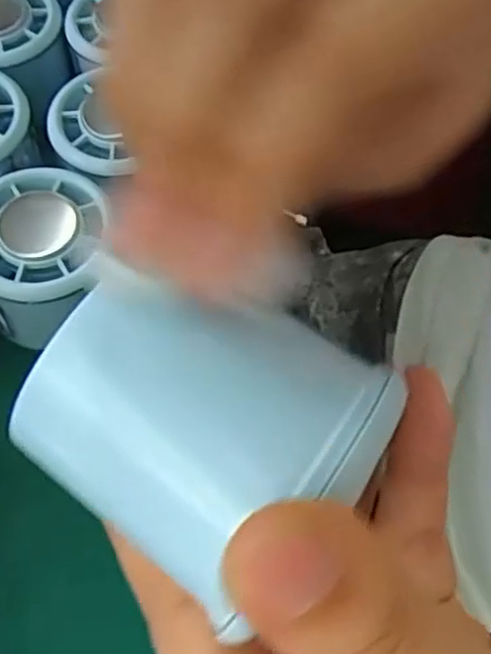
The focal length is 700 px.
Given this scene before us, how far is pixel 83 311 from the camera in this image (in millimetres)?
121

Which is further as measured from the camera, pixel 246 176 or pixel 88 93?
pixel 88 93

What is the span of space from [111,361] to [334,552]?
0.047 meters

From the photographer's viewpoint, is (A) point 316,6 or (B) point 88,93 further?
(B) point 88,93

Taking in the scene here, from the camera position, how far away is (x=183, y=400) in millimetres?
122

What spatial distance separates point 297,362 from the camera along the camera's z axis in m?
0.123

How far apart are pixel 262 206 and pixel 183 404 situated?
3.6 centimetres

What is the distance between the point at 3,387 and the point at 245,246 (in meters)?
0.210

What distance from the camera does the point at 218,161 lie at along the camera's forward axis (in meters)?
0.115

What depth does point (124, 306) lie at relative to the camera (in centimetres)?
12.1

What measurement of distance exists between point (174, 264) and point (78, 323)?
0.76 inches

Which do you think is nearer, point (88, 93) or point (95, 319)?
point (95, 319)

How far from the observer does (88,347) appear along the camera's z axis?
0.122m

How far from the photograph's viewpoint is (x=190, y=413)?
12.2 cm

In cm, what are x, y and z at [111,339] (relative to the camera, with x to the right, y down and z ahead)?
(-2.3, 0.2, 12.1)

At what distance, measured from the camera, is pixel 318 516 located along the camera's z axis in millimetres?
108

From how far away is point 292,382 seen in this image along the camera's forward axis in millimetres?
120

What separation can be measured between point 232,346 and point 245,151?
33mm

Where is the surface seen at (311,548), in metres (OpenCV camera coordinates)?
(0.009, 0.031, 0.105)

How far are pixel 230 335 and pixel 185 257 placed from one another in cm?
1.5

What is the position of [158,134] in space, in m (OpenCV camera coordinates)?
(-0.015, -0.033, 0.116)
